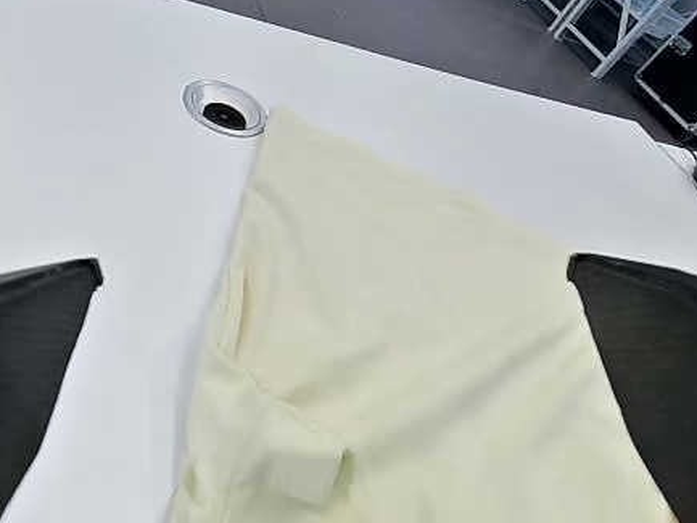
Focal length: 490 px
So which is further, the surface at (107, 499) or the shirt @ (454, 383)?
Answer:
the shirt @ (454, 383)
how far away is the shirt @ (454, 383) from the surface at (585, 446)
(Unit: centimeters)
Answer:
9.4 cm
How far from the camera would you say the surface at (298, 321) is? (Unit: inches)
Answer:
10.6 in
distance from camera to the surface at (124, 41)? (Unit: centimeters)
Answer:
36.8 cm
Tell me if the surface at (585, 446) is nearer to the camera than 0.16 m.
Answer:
no
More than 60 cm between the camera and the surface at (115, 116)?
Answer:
no
